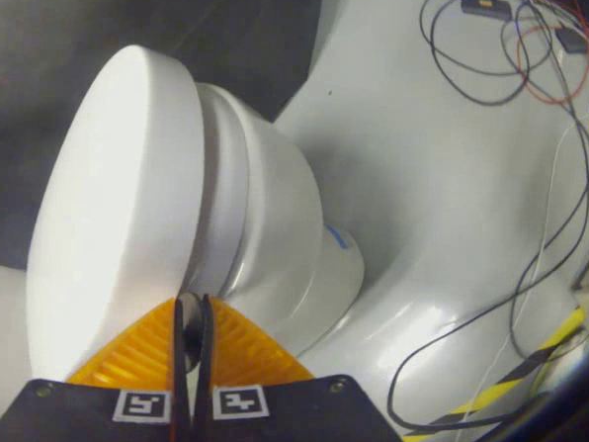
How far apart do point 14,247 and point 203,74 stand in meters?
0.708

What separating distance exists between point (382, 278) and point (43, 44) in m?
0.713

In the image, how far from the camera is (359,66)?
1.949 ft

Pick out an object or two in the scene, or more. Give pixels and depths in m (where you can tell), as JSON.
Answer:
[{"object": "toilet seat", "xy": [230, 187]}, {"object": "pale floor", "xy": [439, 187], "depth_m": 0.457}, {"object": "toilet lid", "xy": [113, 209]}]

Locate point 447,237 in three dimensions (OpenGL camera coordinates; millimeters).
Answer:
(222, -33, -428)

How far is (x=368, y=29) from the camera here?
58.9cm

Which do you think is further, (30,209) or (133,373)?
(30,209)

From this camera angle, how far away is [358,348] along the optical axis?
1.458ft

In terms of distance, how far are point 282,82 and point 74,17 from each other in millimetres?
472

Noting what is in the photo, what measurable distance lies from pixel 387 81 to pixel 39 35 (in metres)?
0.646

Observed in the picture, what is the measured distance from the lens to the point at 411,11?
0.519 metres

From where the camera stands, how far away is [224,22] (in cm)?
51.0

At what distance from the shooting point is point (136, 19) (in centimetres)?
41.3

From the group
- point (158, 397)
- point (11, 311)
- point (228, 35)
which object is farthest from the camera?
point (228, 35)

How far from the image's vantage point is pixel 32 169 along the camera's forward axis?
509mm

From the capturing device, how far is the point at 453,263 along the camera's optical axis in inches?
16.14

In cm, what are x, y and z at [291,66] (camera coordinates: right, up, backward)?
(1.3, 39.6, -66.7)

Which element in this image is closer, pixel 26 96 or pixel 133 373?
pixel 133 373
